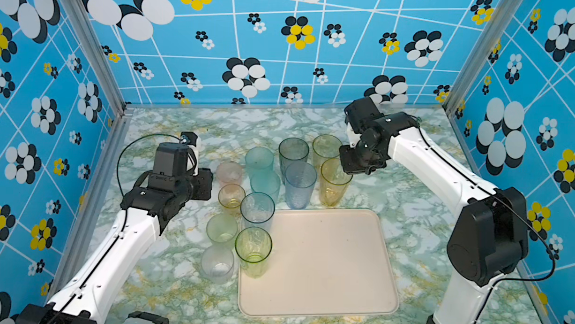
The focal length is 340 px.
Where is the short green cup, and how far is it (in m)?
(221, 227), 0.935 m
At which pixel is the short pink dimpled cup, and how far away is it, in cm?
(228, 172), 101.4 cm
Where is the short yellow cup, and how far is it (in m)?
(231, 196), 0.973 m
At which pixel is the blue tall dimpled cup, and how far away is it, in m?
(299, 175), 0.945 m
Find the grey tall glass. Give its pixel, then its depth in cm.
(294, 150), 96.4 cm
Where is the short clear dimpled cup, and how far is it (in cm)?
(217, 264), 87.6 cm
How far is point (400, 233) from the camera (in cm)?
93.0
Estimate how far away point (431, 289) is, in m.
0.839
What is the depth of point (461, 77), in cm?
114.9
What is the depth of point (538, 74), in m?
0.868
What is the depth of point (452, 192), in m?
0.522
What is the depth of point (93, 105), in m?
1.121
